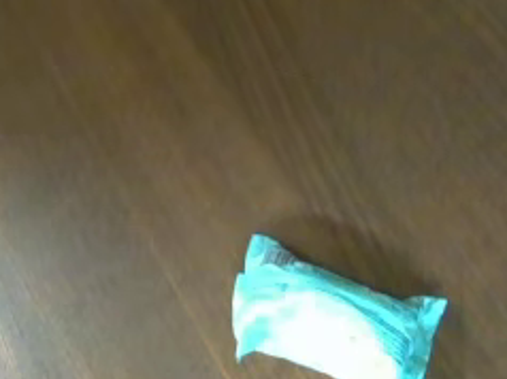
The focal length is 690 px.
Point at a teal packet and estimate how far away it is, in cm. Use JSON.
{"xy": [312, 318], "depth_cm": 39.1}
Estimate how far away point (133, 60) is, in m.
0.504
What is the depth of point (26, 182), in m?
0.480
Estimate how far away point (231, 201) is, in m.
0.460
